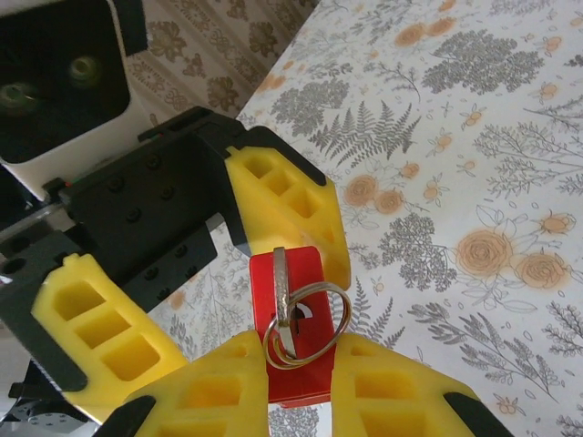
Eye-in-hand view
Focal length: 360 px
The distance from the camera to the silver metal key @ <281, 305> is eight centimetres.
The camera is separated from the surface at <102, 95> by eleven centimetres.
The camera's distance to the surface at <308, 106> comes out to fifty-three centimetres.
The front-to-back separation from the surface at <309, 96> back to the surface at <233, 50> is fifteen centimetres.
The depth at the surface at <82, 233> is thirteen centimetres.
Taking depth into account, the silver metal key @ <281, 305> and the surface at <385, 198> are thirty-one centimetres apart.
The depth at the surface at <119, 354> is nine centimetres.
